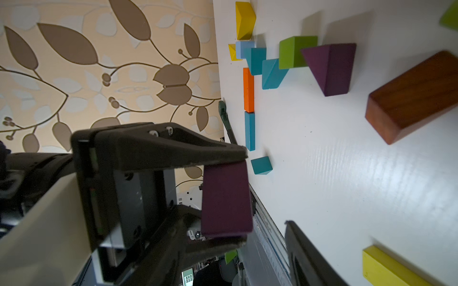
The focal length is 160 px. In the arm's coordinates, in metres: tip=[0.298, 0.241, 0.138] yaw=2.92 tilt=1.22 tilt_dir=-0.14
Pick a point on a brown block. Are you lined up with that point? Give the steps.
Brown block: at (420, 94)
Where the gripper would land if lowered vertically: (384, 175)
Offset right in the image ≈ 0.003 m
Offset up in the image ≈ 0.066 m
Image right, in the arm's axes = (cos(yaw), sin(yaw)) = (cos(2.92), sin(2.92)) = (-0.976, 0.220)
Image up, in the arm's axes = (-sin(yaw), cos(yaw)) = (-0.220, -0.976)
Move = offset right × image right + offset up × image up = 0.003 × (-0.976, 0.220) + 0.066 × (-0.220, -0.976) = (-0.017, -0.064) m
Goal = tip + move = (0.298, 0.241) + (-0.017, -0.064) = (0.281, 0.177) m
Length of the move = √((-0.017)² + (-0.064)²) = 0.066 m
Lined up (within 0.02 m)? 0.066 ≥ 0.02, so no
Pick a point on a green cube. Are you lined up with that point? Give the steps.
Green cube: at (291, 60)
Where the gripper would land if lowered vertically: (384, 175)
Offset right in the image ≈ -0.106 m
Offset up in the image ≈ 0.073 m
Image right, in the arm's axes = (cos(yaw), sin(yaw)) = (cos(2.92), sin(2.92)) = (-0.976, 0.220)
Image up, in the arm's axes = (-sin(yaw), cos(yaw)) = (-0.220, -0.976)
Move = offset right × image right + offset up × image up = -0.106 × (-0.976, 0.220) + 0.073 × (-0.220, -0.976) = (0.087, -0.095) m
Goal = tip + move = (0.298, 0.241) + (0.087, -0.095) = (0.385, 0.146) m
Length of the move = √(0.087² + (-0.095)²) = 0.129 m
Lined up (within 0.02 m)? 0.129 ≥ 0.02, so no
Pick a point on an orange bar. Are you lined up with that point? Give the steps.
Orange bar: at (248, 106)
Where the gripper would land if lowered vertically: (384, 175)
Offset right in the image ≈ -0.243 m
Offset up in the image ≈ -0.026 m, after correcting for the viewing angle (in raw pixels, the point is above the landing spot)
Image right, in the arm's axes = (cos(yaw), sin(yaw)) = (cos(2.92), sin(2.92)) = (-0.976, 0.220)
Image up, in the arm's axes = (-sin(yaw), cos(yaw)) = (-0.220, -0.976)
Move = offset right × image right + offset up × image up = -0.243 × (-0.976, 0.220) + (-0.026) × (-0.220, -0.976) = (0.243, -0.028) m
Goal = tip + move = (0.298, 0.241) + (0.243, -0.028) = (0.541, 0.213) m
Length of the move = √(0.243² + (-0.028)²) = 0.245 m
Lined up (within 0.02 m)? 0.245 ≥ 0.02, so no
